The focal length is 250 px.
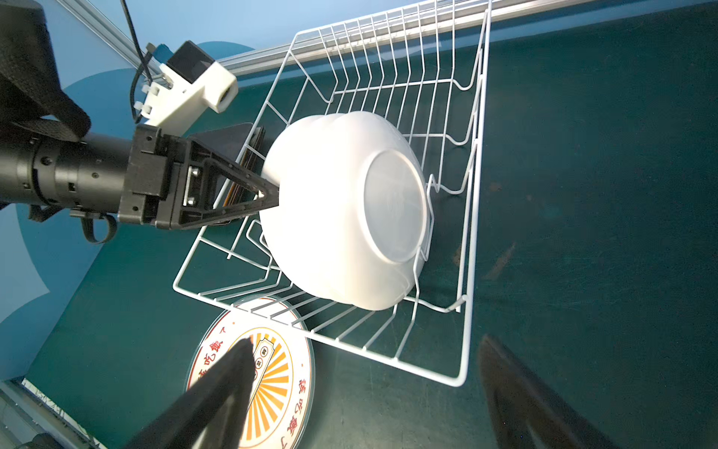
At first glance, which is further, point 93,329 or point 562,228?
point 93,329

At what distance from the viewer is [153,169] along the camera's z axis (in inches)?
7.51

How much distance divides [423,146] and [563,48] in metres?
0.26

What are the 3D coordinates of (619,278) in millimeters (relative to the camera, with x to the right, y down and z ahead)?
(266, 72, 259)

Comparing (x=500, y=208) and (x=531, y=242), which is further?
(x=500, y=208)

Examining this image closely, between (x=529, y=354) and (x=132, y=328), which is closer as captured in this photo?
(x=529, y=354)

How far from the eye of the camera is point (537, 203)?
12.40 inches

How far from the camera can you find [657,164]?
28.9cm

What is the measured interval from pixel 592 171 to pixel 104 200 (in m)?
0.50

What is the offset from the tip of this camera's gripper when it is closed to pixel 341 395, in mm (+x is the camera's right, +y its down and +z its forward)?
(-22, 162, 204)

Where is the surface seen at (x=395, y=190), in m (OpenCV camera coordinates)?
(0.036, -0.014, 0.264)

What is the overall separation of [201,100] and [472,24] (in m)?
0.40

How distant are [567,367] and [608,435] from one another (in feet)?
0.16

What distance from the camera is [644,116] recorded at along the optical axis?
315 millimetres

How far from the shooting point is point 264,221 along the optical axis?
8.91 inches

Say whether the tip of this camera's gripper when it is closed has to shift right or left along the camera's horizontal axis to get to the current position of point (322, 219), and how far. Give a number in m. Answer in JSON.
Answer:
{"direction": "left", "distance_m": 0.032}

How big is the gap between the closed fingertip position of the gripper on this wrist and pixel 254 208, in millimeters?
166

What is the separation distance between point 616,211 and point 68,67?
3.487 feet

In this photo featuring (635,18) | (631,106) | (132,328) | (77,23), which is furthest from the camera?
(77,23)

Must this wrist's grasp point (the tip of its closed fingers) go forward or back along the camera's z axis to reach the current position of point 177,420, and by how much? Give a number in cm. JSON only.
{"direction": "back", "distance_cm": 3.0}

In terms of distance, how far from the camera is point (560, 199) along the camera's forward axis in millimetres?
308

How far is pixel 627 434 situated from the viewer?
21.4 cm

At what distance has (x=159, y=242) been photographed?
53.3cm

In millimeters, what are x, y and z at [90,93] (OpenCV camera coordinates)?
(-669, -254, 617)

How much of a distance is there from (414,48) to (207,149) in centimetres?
42.2

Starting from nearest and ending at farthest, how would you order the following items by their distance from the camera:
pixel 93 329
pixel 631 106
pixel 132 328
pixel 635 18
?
pixel 631 106 → pixel 635 18 → pixel 132 328 → pixel 93 329

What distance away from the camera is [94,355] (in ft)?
1.51
